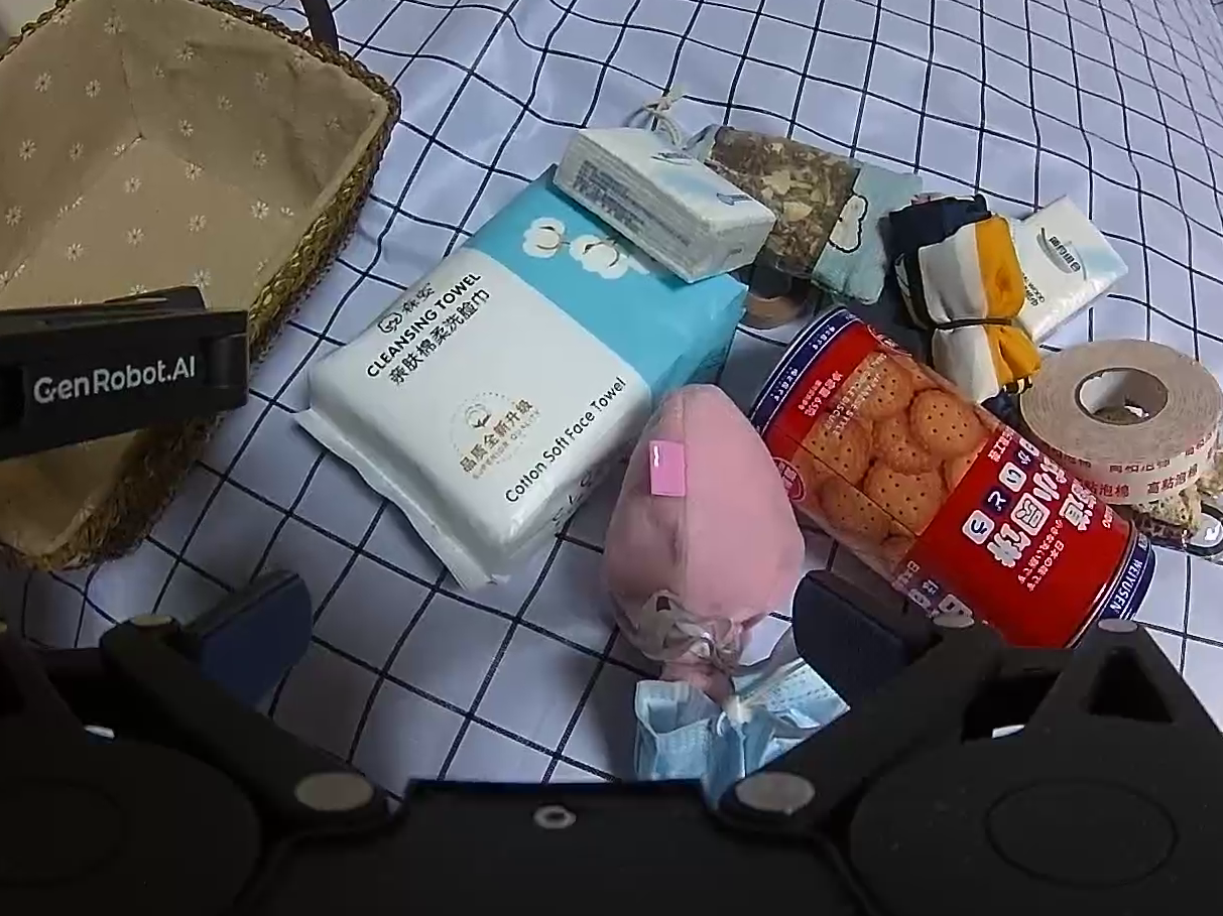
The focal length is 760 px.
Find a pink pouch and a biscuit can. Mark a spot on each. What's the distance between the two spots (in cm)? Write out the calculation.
Pink pouch: pixel (704, 540), depth ≈ 21.7 cm
Biscuit can: pixel (956, 509), depth ≈ 21.2 cm
Offset across the image ≈ 8.3 cm
Depth offset = 21.7 - 21.2 = 0.5 cm
Distance = sqrt(offset across the image^2 + depth offset^2) = sqrt(8.3^2 + 0.5^2) = 8.3 cm
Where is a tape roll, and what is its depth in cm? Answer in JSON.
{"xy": [1119, 435], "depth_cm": 22.0}
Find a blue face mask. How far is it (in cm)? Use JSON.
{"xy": [688, 736], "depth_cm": 18.8}
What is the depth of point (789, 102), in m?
0.355
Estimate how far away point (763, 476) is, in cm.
23.0
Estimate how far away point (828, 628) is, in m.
0.118
